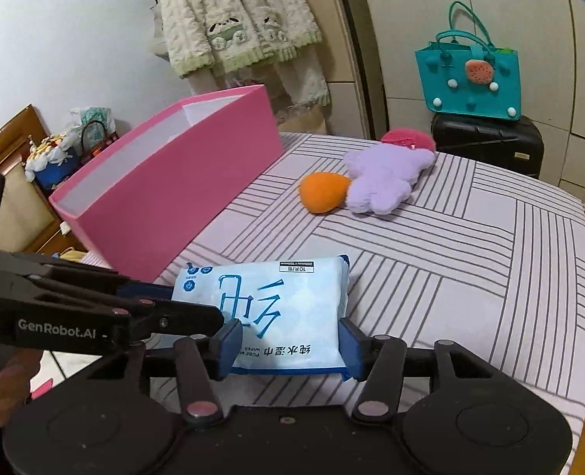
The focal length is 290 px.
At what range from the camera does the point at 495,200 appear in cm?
24.6

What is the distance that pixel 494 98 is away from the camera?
1.907 feet

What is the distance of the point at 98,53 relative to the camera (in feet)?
3.066

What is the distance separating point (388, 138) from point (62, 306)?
1.094ft

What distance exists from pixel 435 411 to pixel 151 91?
160.0 cm

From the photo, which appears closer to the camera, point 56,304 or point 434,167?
point 56,304

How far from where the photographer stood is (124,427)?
0.138ft

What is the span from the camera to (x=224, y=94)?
15.52 inches

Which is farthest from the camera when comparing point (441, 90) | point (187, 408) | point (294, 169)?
point (441, 90)

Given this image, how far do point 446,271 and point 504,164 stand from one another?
0.688 meters

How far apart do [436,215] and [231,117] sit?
0.816 ft

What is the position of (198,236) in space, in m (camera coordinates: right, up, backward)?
(-0.106, 0.002, -0.318)

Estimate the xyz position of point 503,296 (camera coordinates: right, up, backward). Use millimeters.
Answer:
(159, -41, -173)

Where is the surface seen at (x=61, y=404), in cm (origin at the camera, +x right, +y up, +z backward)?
(-5.4, -3.7, -4.2)

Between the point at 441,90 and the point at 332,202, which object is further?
the point at 441,90

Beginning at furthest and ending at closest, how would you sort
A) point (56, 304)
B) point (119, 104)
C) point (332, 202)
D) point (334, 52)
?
point (119, 104) → point (334, 52) → point (332, 202) → point (56, 304)

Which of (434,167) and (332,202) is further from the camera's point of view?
(434,167)

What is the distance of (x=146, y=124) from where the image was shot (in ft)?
1.362

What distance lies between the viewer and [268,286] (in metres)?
0.162

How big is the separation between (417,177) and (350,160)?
0.256 ft

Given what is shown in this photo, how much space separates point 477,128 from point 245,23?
2.591ft

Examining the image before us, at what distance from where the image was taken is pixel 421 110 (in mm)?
895

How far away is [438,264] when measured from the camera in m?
0.211
